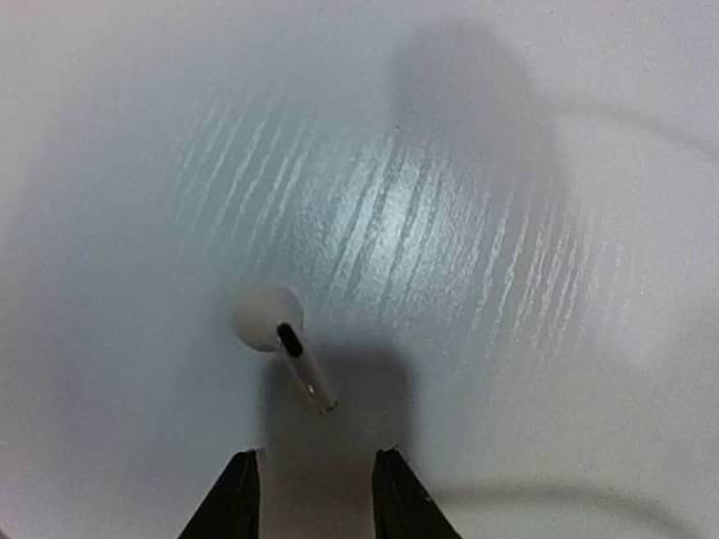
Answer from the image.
What lateral offset separates the pale earbud @ (x=266, y=302) from the gripper's fingertips, in mm? Roughly 12 millimeters left for the pale earbud @ (x=266, y=302).
With 50 millimeters more along my pointing direction, would I still be short of the pale earbud @ (x=266, y=302)? No
Tell me the up/down offset of the pale earbud @ (x=266, y=302) relative to the end effector's line of sight in the wrist image. (in mm) About 30 millimeters up.
